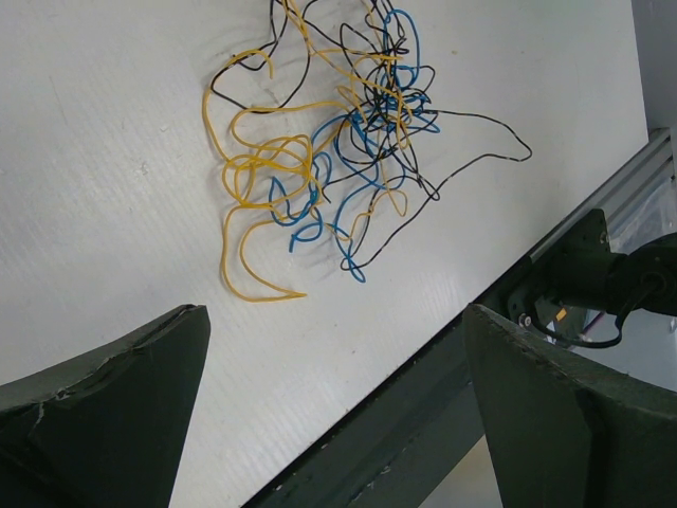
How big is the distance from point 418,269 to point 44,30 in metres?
0.293

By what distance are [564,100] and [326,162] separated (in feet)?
0.991

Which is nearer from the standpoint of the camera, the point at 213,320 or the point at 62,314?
the point at 62,314

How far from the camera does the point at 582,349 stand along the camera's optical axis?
1.811 ft

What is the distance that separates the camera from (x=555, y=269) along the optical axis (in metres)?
0.486

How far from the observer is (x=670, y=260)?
0.393 meters

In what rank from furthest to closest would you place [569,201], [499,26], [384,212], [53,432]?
[569,201], [499,26], [384,212], [53,432]

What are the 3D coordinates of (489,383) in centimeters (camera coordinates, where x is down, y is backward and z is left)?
(3.5, -12.5, -4.1)

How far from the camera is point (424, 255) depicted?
1.277 feet

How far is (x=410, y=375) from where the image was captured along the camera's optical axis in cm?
39.8

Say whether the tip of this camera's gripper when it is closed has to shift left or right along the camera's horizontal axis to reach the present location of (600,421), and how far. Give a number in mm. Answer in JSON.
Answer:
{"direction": "right", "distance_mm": 43}

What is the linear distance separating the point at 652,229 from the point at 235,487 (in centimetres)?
63.1

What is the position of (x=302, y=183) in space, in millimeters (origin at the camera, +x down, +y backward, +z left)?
(-48, -316, 25)

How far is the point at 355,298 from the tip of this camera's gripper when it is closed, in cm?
20.5

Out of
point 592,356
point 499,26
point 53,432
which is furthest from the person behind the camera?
point 592,356

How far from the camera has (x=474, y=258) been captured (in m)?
0.426

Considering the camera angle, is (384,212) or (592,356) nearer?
(384,212)

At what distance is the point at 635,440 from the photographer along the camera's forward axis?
0.063 meters

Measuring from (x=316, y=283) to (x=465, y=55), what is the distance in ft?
0.760

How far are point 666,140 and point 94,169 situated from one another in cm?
71.1

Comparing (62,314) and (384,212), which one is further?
(384,212)

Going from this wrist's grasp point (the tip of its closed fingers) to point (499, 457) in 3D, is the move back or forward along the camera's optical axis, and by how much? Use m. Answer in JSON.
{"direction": "back", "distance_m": 0.033}

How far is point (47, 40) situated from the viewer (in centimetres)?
22.7

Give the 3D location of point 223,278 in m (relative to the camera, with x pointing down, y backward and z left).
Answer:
(0.016, -0.292, 0.073)

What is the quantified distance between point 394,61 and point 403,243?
0.449ft

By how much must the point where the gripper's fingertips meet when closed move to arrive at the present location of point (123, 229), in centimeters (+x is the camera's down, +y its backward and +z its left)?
(-3.3, -10.7, 11.8)

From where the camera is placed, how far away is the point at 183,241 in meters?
0.275
